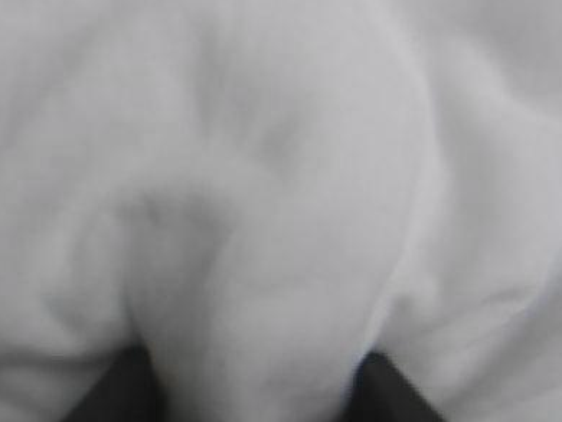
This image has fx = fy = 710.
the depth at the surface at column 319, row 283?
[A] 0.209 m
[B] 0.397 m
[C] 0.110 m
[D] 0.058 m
C
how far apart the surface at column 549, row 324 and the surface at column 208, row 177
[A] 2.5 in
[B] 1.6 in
A
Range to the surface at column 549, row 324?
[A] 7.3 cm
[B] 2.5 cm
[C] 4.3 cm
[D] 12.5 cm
D
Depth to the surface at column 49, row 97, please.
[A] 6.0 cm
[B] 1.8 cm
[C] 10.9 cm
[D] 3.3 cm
C
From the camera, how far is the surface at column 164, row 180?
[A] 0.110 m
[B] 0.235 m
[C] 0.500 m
A
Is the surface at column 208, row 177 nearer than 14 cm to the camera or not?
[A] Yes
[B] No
A
